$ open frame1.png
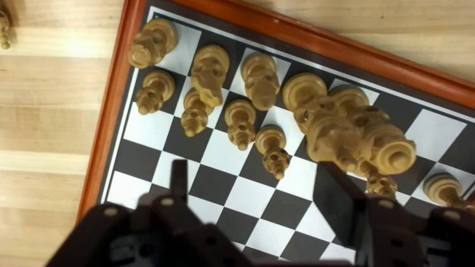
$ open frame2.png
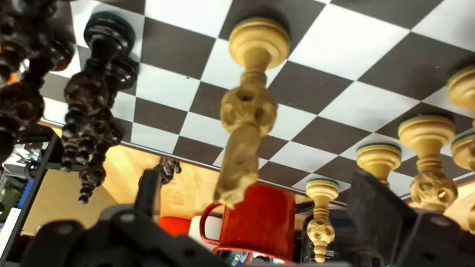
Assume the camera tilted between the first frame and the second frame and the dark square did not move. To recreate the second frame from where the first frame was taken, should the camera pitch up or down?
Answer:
Down.
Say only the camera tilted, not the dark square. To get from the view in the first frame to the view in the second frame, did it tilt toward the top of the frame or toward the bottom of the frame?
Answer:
Toward the bottom of the frame.
